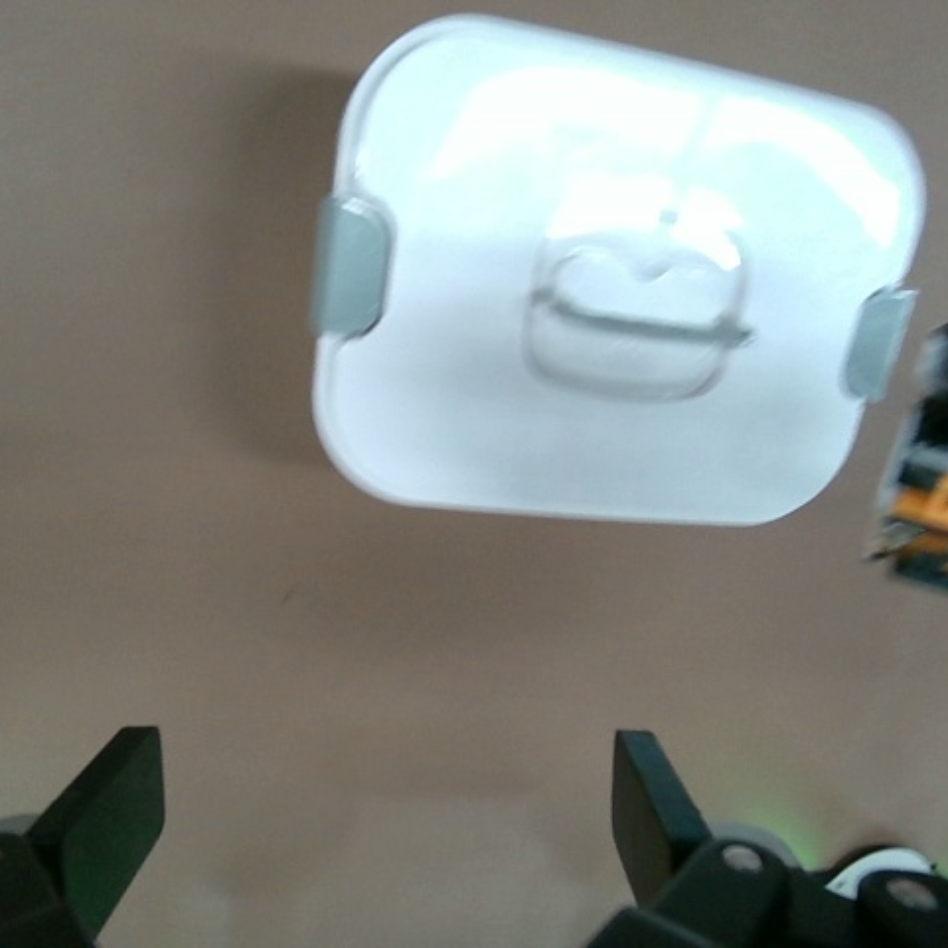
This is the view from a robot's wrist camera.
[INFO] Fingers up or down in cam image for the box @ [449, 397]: up
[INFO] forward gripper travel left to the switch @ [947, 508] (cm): 1
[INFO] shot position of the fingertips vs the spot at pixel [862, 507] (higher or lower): lower
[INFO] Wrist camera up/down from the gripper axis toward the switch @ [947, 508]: up
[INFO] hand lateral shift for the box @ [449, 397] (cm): 2 to the right
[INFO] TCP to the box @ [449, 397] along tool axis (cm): 24
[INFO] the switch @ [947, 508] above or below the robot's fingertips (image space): above
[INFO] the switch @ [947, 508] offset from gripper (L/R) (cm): 12 to the right
